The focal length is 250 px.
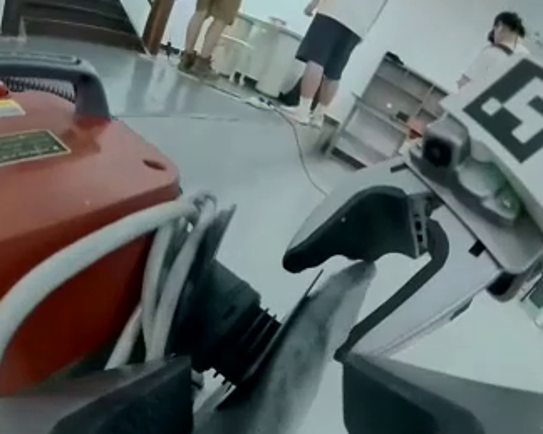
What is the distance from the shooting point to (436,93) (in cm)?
230.7

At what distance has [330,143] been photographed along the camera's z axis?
2789 mm

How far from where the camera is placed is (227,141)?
0.998 metres

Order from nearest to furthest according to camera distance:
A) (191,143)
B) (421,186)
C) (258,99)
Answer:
(421,186) < (191,143) < (258,99)

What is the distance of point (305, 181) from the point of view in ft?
5.309

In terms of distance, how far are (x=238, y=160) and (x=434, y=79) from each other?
2.556 metres

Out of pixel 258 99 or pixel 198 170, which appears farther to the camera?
pixel 258 99

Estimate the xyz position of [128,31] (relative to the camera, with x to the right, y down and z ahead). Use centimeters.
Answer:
(-139.5, -188.8, 202.2)

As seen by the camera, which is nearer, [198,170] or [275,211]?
[198,170]

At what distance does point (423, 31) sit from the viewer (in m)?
2.192

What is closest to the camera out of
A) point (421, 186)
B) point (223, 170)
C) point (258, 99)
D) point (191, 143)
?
point (421, 186)

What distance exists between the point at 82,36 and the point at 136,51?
20.59 inches

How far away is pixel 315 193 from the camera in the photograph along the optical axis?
1.515 meters

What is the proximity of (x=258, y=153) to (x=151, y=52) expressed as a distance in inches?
73.45

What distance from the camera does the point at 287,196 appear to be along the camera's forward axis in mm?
1288

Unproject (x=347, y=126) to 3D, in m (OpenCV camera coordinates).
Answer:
(0.859, -1.028, 2.747)

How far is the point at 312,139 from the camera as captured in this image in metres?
2.173

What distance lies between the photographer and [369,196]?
15.4 cm

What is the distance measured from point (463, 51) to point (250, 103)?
250.6 centimetres

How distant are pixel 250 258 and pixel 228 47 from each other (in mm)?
2499

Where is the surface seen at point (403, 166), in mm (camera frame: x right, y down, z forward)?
(85, -34, 154)

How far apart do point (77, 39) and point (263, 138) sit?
1869 millimetres
